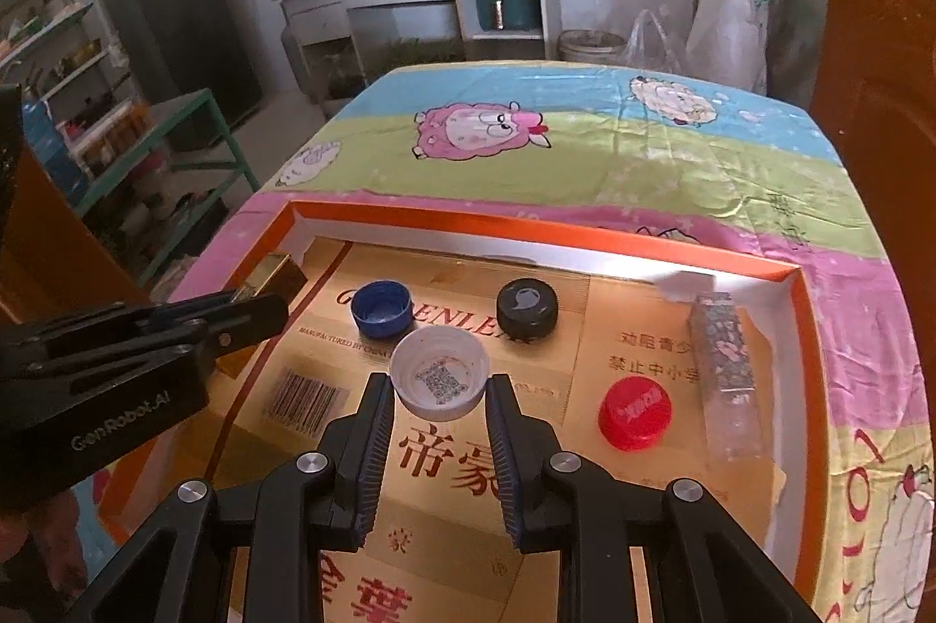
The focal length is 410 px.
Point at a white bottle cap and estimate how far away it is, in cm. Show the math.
Location: (439, 370)
Endpoints: (423, 419), (453, 327)
Size in pixels = √((453 - 423)² + (419 - 327)²) = 97 px
Real size ≈ 3.1 cm
Distance from the camera = focal length × real size / size in pixels = 410 × 3.1 / 97 = 13.1 cm
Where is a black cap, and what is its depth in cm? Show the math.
Location: (526, 309)
Endpoints: (527, 278), (527, 342)
Size in pixels = 342 - 278 = 64 px
Real size ≈ 3.1 cm
Distance from the camera = focal length × real size / size in pixels = 410 × 3.1 / 64 = 19.9 cm
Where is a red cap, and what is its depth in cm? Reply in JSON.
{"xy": [633, 411], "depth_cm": 13.9}
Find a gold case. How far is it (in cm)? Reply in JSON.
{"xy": [276, 273], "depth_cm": 16.9}
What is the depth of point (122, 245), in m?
1.44
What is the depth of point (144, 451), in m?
0.15
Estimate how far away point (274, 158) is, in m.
1.79
